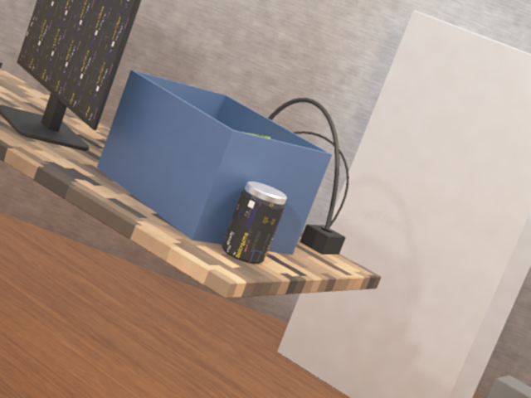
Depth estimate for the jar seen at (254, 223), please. About 200 cm
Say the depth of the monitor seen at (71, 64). About 237 cm
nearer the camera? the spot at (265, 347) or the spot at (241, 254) The spot at (241, 254)
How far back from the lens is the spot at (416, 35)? About 395 cm
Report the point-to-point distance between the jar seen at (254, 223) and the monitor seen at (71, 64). About 64 cm
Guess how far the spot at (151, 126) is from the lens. About 218 cm
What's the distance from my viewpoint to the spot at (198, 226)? About 203 cm
